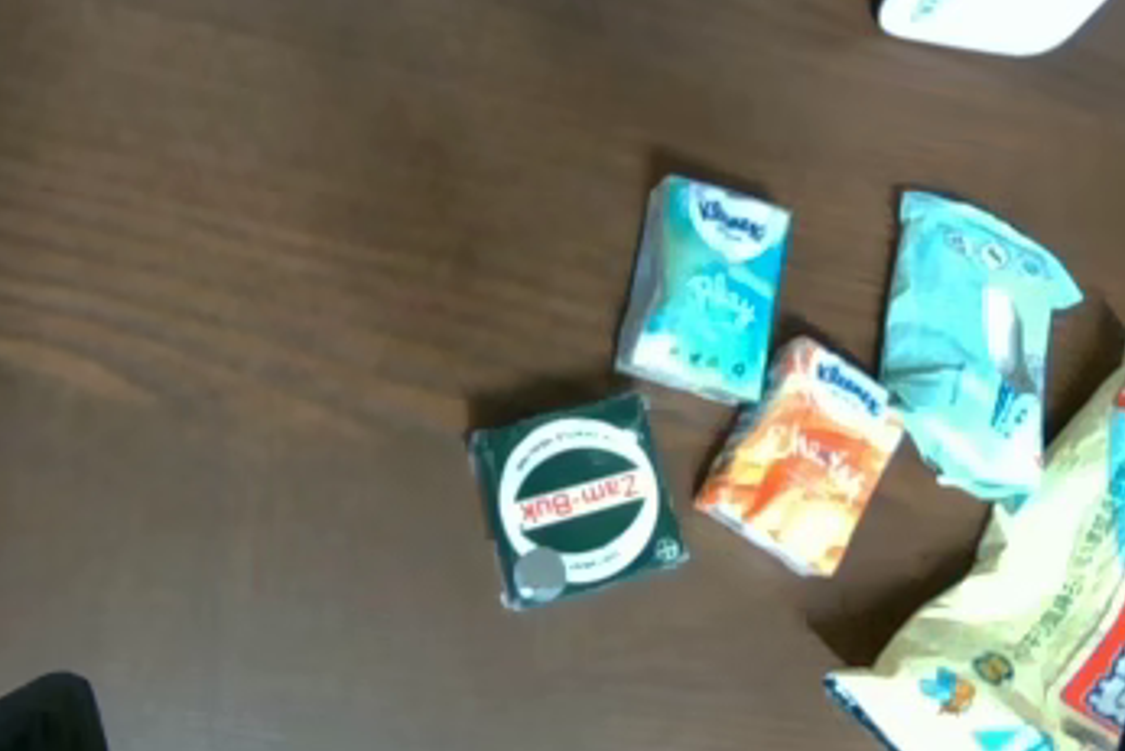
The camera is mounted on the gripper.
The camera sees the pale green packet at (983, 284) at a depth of 40.6 centimetres.
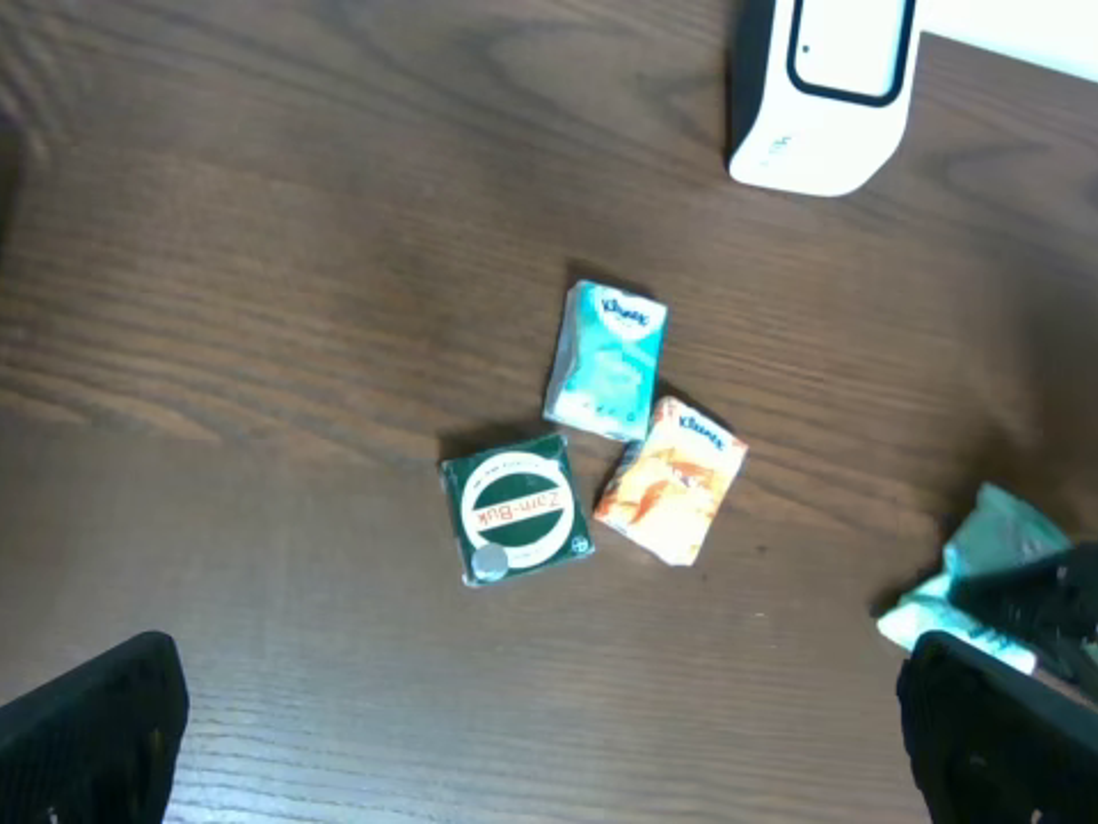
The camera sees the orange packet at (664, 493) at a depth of 37.3 centimetres.
